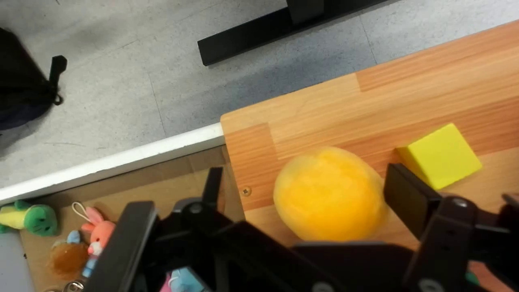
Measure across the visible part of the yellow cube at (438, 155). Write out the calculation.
Physical span ≈ 3.0 cm
Edges: (428, 134), (451, 183)
Apparent span = √((451 - 428)² + (183 - 134)²) = 54 px
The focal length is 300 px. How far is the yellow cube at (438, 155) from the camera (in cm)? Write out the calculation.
Distance = focal length · physical span / apparent span = 300 · 3.0 / 54 = 16.7 cm
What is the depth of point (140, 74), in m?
0.89
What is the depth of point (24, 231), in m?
0.38
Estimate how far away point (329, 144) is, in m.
0.21
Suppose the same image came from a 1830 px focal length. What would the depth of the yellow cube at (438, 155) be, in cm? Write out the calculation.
Distance = focal length · physical span / apparent span = 1830 · 3.0 / 54 = 101.7 cm
